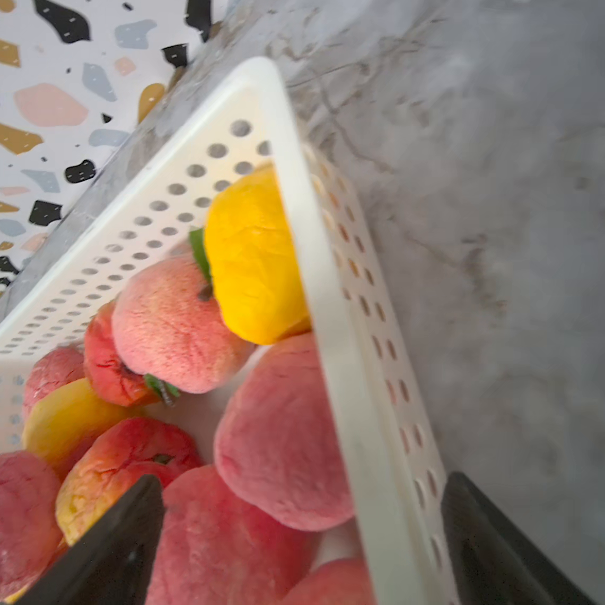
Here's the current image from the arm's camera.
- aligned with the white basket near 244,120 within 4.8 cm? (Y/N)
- N.
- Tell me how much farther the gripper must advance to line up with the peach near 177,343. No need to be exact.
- ~7 cm.
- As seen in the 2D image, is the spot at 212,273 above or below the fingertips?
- Above.
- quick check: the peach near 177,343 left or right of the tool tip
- Left.
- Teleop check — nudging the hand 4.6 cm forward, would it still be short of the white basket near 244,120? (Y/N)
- Y.
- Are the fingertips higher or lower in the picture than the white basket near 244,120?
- Lower.
